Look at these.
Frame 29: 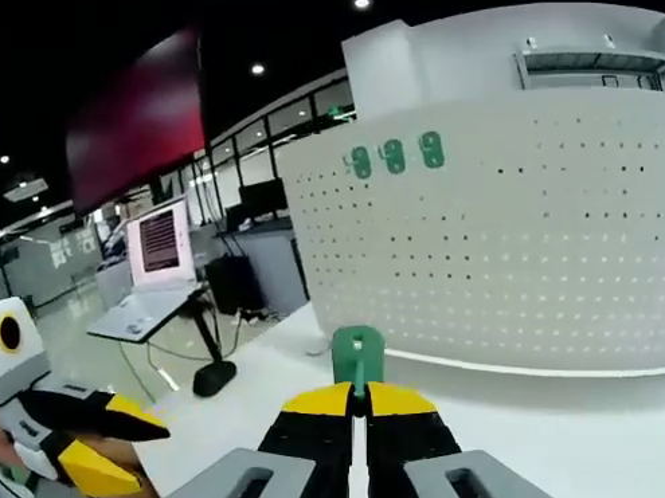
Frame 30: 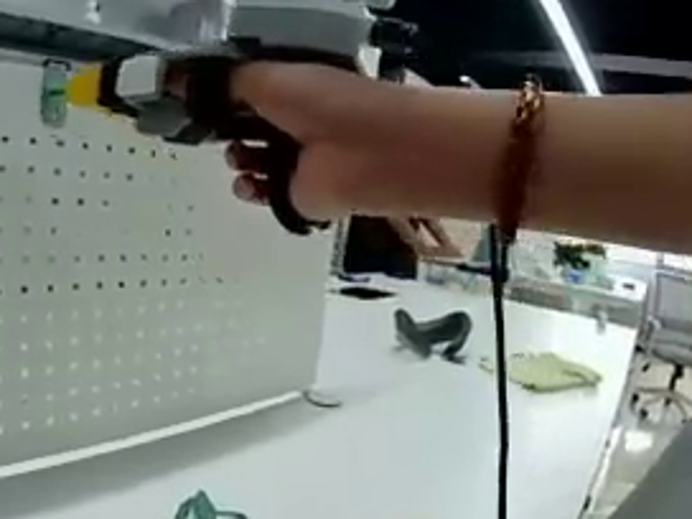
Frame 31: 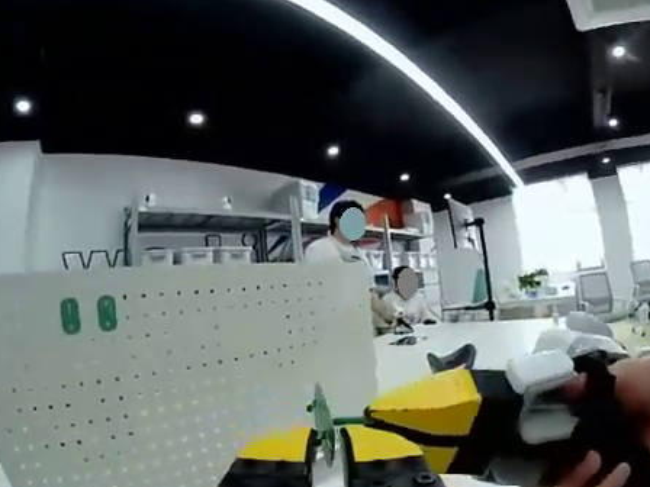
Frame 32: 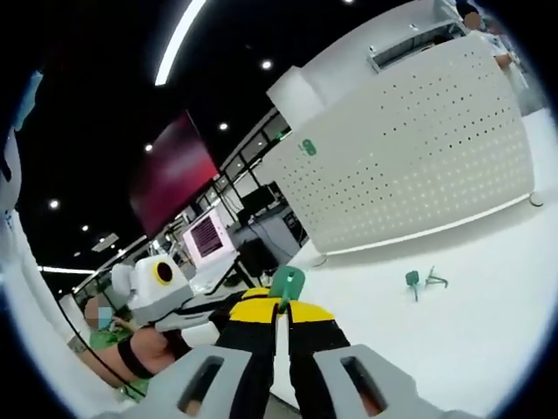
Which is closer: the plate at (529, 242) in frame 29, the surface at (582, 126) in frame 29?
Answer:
The surface at (582, 126) in frame 29
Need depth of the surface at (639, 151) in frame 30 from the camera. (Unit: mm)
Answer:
~177 millimeters
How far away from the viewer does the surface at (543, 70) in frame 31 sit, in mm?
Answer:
~2321 millimeters
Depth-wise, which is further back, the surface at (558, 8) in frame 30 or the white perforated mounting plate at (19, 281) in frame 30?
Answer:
The surface at (558, 8) in frame 30
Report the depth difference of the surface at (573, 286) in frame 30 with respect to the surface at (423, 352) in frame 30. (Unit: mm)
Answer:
~2326 millimeters
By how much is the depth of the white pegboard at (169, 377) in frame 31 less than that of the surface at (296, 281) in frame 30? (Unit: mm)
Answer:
369 millimeters
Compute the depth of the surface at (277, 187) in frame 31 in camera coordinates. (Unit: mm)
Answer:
~3680 millimeters
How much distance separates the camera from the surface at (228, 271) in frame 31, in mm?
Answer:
~437 millimeters
